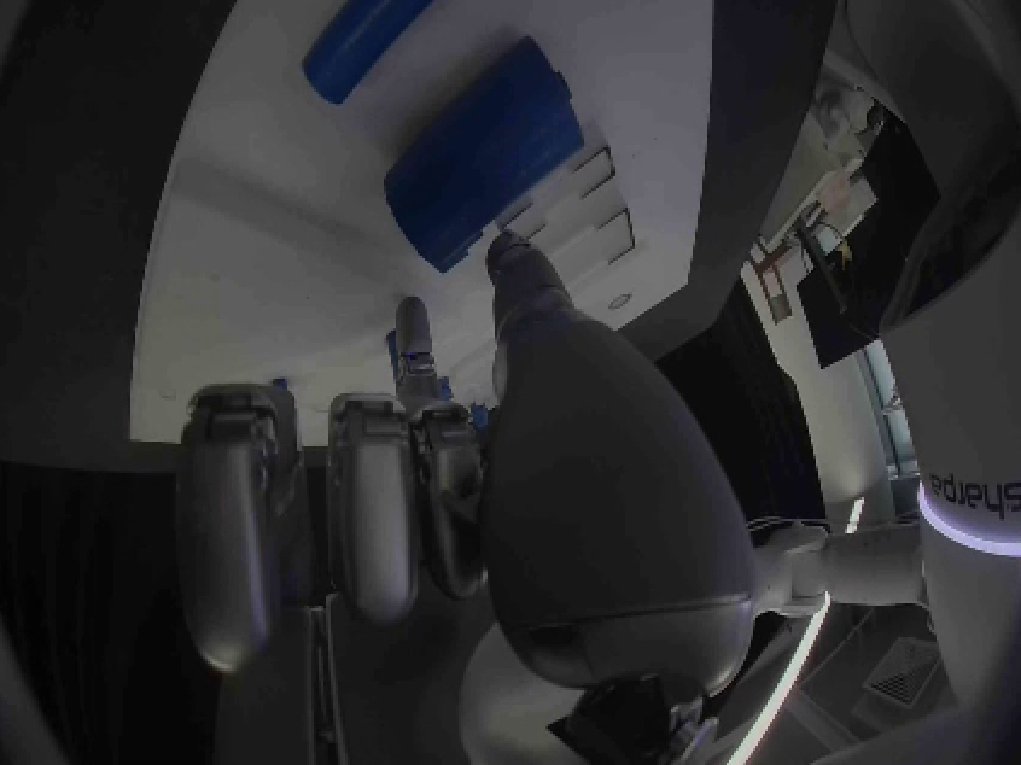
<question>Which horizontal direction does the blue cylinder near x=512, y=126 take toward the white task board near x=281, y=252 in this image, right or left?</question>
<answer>left</answer>
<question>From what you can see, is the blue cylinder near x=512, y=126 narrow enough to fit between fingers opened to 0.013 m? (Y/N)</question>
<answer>N</answer>
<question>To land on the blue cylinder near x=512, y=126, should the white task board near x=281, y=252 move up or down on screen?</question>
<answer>up</answer>
